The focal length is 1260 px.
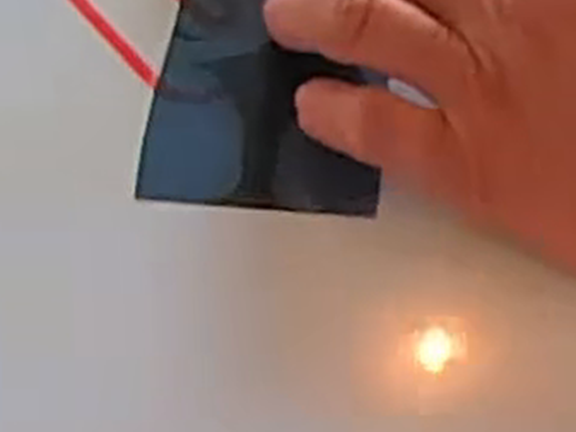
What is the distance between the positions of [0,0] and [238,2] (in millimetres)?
66

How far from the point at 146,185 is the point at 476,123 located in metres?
0.084

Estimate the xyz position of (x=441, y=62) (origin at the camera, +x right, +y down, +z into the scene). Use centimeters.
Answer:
(3.6, -3.6, 29.2)

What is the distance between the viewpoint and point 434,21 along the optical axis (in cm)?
29.5

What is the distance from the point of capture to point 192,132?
32.5 centimetres

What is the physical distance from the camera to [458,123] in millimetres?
292

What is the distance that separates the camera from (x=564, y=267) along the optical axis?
0.297 metres

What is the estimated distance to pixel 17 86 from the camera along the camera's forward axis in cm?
34.8

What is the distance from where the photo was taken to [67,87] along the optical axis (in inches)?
13.47

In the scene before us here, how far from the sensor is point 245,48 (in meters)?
0.339

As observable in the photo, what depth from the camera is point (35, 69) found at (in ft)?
1.142

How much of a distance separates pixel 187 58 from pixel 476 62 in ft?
0.279

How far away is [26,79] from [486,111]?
0.131m

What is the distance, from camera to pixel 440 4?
0.969ft

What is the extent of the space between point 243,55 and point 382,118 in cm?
5.7

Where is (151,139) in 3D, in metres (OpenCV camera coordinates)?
(-0.035, -0.020, 0.324)

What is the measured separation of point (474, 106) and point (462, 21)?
2.1 cm

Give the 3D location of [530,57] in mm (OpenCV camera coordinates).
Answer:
(55, -36, 285)
